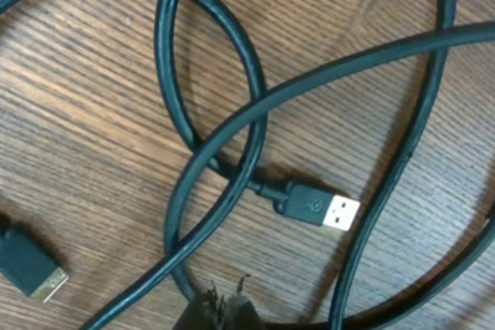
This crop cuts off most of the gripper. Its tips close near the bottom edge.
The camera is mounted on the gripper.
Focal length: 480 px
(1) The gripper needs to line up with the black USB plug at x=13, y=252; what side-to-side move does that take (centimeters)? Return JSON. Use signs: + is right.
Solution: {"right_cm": -6.8}
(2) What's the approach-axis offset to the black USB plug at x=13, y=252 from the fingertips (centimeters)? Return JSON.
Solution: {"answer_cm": 5.3}
